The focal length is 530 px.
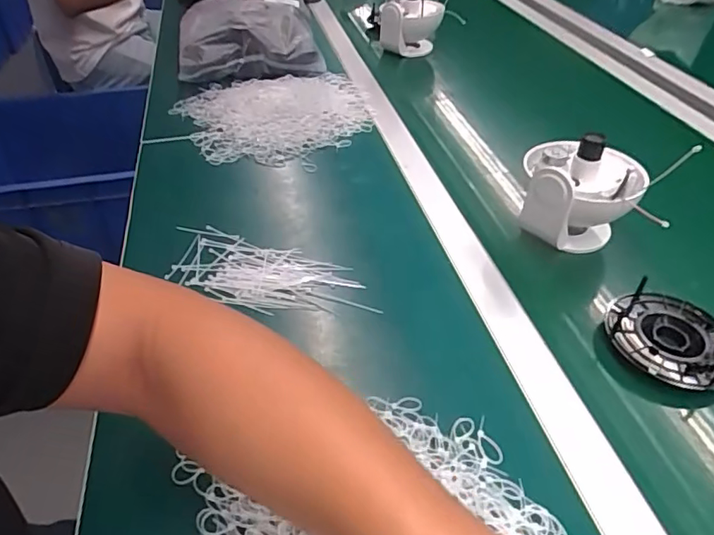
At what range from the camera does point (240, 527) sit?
363 millimetres

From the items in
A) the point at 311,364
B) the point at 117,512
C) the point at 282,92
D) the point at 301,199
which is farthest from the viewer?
the point at 282,92

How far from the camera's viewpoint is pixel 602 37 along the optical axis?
1.03m

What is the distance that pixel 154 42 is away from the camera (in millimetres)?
1408

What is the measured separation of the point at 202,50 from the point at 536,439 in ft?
2.45

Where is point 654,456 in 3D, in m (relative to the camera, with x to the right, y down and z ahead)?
(0.226, 0.143, 0.446)

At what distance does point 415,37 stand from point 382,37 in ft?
0.26

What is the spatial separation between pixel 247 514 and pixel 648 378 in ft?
1.13

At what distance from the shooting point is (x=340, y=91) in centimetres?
86.1

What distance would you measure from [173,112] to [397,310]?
20.65 inches

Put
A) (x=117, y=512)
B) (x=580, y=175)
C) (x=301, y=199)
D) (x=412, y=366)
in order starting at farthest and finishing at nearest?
(x=301, y=199), (x=580, y=175), (x=412, y=366), (x=117, y=512)

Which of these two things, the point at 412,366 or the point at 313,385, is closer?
the point at 313,385

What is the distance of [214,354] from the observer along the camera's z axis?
28.6 cm

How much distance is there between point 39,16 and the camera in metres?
1.22

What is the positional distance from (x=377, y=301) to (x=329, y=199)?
0.18 meters

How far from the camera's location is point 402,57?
1031 mm

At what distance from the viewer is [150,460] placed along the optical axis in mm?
385

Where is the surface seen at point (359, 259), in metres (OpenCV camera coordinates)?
(0.000, -0.010, 0.570)

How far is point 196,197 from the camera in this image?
0.65m

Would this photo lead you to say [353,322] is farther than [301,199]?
No

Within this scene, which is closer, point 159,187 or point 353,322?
point 353,322

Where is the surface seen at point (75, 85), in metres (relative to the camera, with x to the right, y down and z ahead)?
(-0.768, -0.494, 1.335)

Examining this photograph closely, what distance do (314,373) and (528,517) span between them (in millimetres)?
193
